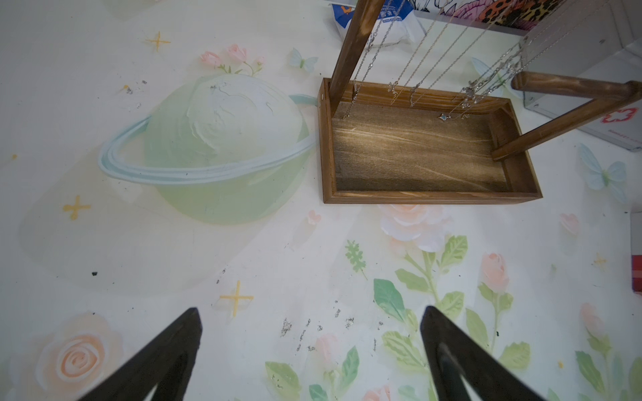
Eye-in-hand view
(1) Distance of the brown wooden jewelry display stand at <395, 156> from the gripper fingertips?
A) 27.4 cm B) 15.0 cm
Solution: A)
